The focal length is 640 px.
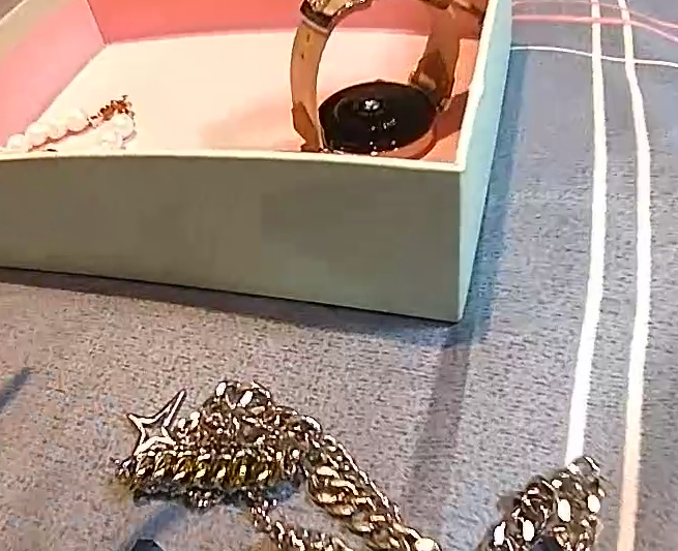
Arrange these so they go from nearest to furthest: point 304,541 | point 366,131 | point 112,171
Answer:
point 304,541
point 112,171
point 366,131

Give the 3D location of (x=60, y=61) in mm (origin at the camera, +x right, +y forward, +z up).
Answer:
(-127, 266, 104)

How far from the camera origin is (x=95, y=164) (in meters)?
0.144

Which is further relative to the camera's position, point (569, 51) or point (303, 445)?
point (569, 51)

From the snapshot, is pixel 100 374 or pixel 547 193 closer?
pixel 100 374

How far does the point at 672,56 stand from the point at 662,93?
33 millimetres

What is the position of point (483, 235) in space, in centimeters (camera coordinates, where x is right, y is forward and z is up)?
(3.9, 17.1, 1.2)

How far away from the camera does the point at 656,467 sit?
0.119m

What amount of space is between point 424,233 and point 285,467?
0.058 metres

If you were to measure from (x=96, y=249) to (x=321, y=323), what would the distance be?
6.8 centimetres

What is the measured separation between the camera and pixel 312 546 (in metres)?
0.120

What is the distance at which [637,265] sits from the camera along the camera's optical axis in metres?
0.157

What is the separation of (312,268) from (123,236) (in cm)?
5.2

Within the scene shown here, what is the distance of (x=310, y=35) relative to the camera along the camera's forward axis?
174mm

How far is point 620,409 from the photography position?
130 mm

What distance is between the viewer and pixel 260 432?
0.456ft

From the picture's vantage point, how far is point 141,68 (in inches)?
10.52

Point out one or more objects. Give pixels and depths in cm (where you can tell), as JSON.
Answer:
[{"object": "watch", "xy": [374, 54], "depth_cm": 24.3}, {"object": "open box", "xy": [242, 230], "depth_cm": 14.8}, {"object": "chain", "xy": [344, 497]}]
